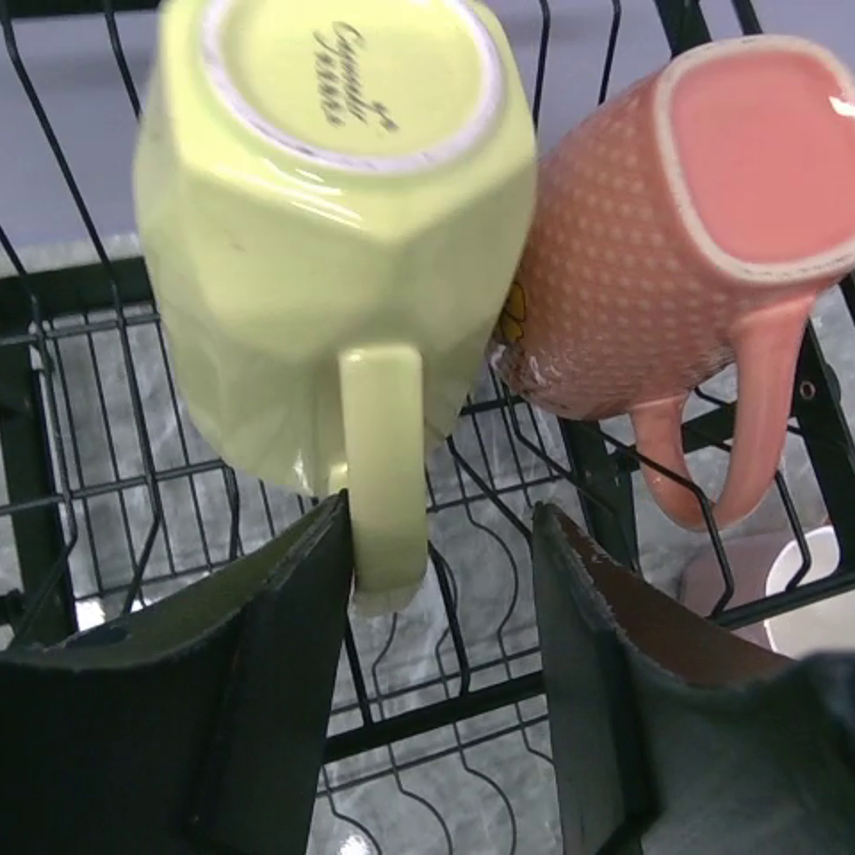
### Sideways move to line up with the pale yellow cup near 337,161, please. Measure in millimeters. Answer in JSON. Positive means right.
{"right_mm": -15}

### The pink cup near 720,191, relative to the gripper: left side or right side? Answer in JSON.
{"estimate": "right"}

